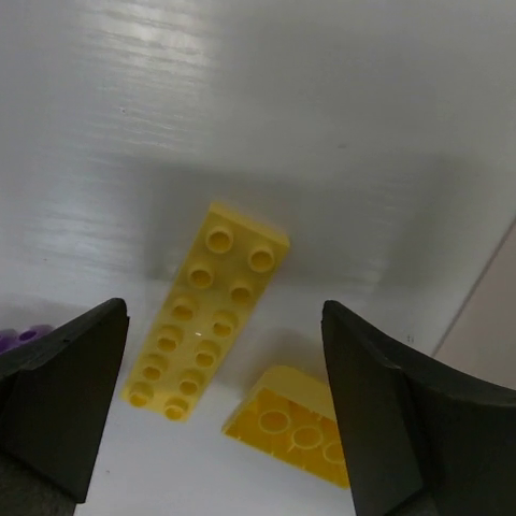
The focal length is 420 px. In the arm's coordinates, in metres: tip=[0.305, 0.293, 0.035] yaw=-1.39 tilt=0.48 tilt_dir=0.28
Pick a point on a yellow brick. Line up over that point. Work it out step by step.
Yellow brick: pixel (235, 255)
Where the gripper would land: (225, 298)
Gap right in the image ≈ 0.004 m
Gap up in the image ≈ 0.018 m
Image right, in the arm's axes = (cos(yaw), sin(yaw)) = (cos(-1.39), sin(-1.39)) = (0.180, -0.984)
Image up, in the arm's axes = (-sin(yaw), cos(yaw)) = (0.984, 0.180)
Move = gap right × image right + gap up × image up = 0.004 × (0.180, -0.984) + 0.018 × (0.984, 0.180) = (0.018, -0.001) m
Goal = tip + move = (0.305, 0.293) + (0.018, -0.001) = (0.323, 0.292) m
Length of the move = √(0.018² + (-0.001)²) = 0.018 m
Lined up before the move (within 0.02 m)? 0.018 < 0.02, so yes
